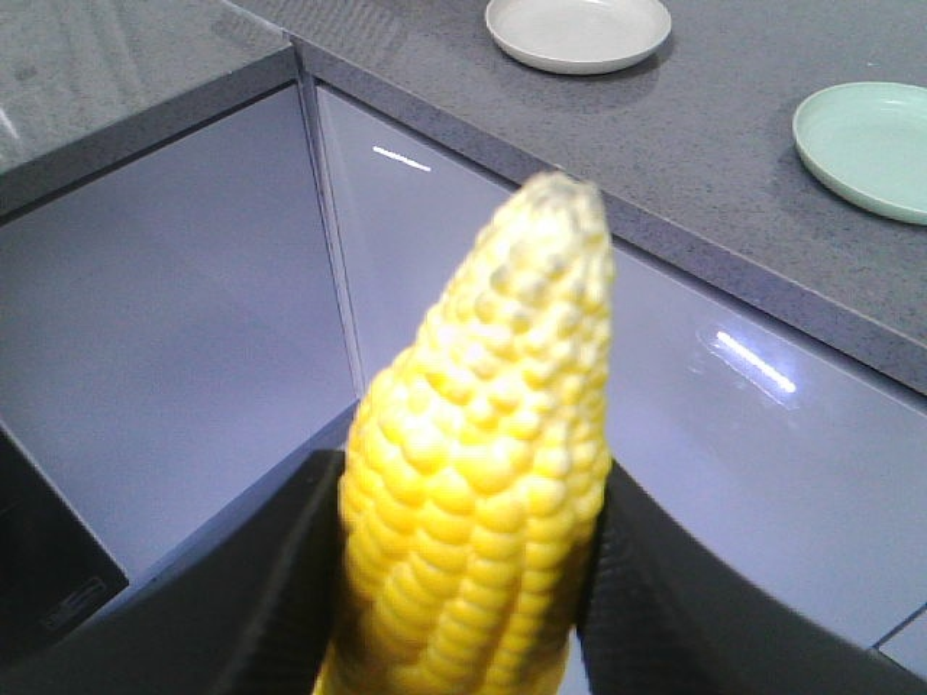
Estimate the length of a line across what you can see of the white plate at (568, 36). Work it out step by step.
Real span ≈ 18.3 cm
Opposite edges: (493, 36), (667, 36)
Span in the image = 667 - 493 = 174 px
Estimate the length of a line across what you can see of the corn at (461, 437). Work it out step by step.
Real span ≈ 3.8 cm
Opposite edges: (353, 424), (610, 455)
Span in the image = √((610 - 353)² + (455 - 424)²) = 259 px
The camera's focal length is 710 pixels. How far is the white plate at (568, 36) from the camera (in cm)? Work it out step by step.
Depth = focal length × real span / span in the image = 710 × 18.3 / 174 = 74.7 cm
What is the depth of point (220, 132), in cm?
81.0
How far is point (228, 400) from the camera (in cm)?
109.2
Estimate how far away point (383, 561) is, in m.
0.10
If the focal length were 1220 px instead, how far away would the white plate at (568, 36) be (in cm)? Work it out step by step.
Depth = focal length × real span / span in the image = 1220 × 18.3 / 174 = 128.3 cm
